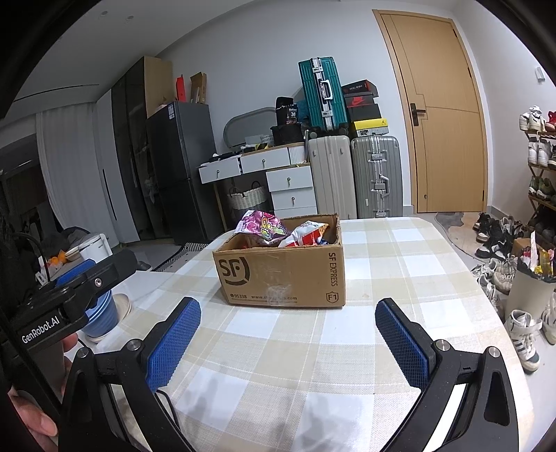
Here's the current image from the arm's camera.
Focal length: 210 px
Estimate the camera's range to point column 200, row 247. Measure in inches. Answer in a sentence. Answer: Measured from the camera, point column 200, row 247 is 83.0 in away.
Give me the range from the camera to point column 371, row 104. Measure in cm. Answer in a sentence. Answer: Looking through the camera, point column 371, row 104 is about 138.0 cm away.
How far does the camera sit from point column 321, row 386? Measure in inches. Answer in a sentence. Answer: The distance between the lens and point column 321, row 386 is 7.8 in.
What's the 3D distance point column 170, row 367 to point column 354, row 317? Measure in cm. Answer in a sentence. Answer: A string stretched from point column 170, row 367 to point column 354, row 317 would measure 27.9 cm.
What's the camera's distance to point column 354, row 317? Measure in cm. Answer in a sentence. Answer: In this image, the depth of point column 354, row 317 is roughly 29.3 cm.
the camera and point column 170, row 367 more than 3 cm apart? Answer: yes
